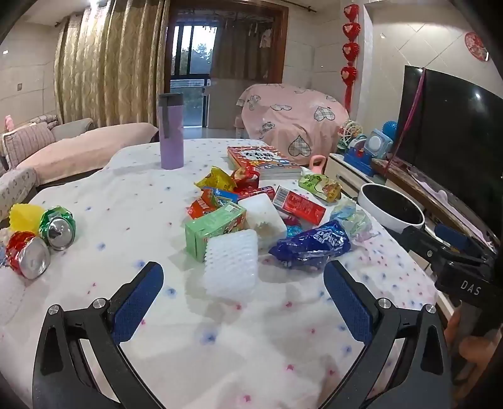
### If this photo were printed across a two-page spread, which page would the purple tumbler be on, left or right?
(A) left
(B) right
(A)

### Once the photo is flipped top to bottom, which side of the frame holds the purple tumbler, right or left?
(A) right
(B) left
(B)

